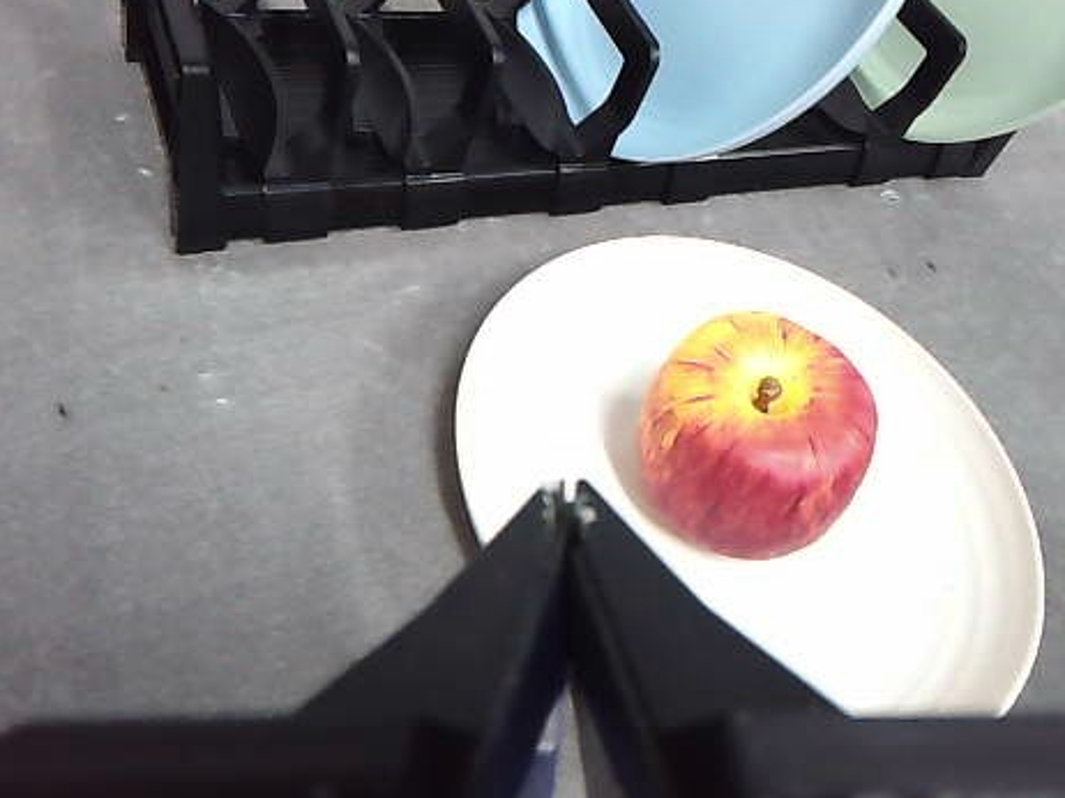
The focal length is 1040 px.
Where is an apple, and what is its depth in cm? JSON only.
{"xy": [757, 416], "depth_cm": 30.3}
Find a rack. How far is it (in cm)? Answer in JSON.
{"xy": [342, 111], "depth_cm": 35.7}
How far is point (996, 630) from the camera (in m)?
0.33
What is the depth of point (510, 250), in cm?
41.4
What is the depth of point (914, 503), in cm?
36.7
